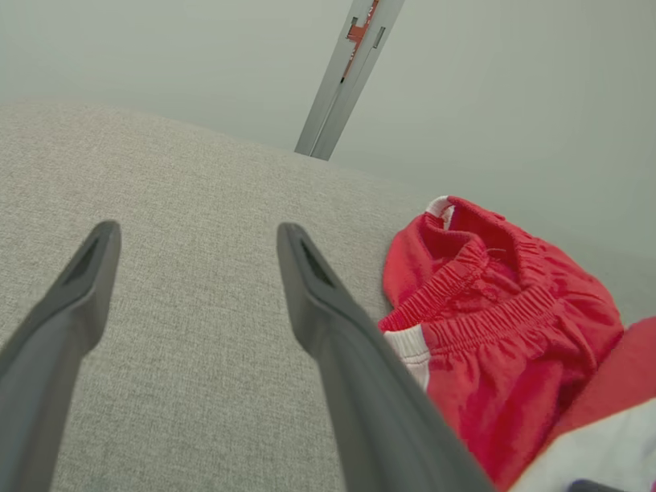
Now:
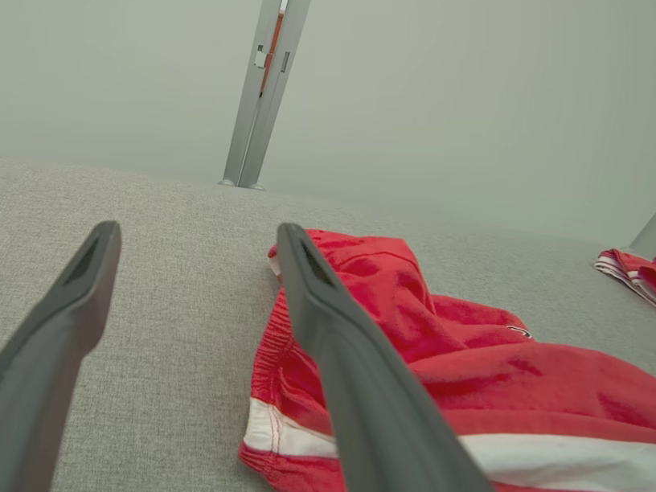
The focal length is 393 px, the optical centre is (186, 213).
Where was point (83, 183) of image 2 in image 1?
[169, 133]
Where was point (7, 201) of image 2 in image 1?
[101, 139]
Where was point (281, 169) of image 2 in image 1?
[357, 150]
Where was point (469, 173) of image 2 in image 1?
[562, 179]
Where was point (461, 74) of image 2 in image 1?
[573, 70]
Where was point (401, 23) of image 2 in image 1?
[515, 7]
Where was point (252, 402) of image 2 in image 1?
hidden
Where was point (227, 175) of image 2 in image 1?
[298, 150]
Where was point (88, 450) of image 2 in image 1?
[178, 359]
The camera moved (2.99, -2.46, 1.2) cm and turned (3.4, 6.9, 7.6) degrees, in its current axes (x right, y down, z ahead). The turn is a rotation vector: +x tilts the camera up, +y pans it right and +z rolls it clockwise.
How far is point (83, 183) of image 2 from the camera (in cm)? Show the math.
Same point in image 1: (169, 133)
Lens distortion: small
With the camera's turn undone = (169, 133) rotated by (-3.4, -6.9, -7.6) degrees = (113, 162)
Shift in x = 113 - 83 = 30 px
Pixels from centre = 113 - 186 = -73 px
Depth = (focal length * move right - pixels from centre * move ahead) / shift = (393 * 2.99 - (-73) * 1.2) / 30 = (1175.07 - (-87.6)) / 30 = 1262.67 / 30 = 42.1 cm
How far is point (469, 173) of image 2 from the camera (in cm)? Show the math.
Same point in image 1: (562, 179)
Lens distortion: too large to triangulate
Depth by eye ~ 78.8 cm
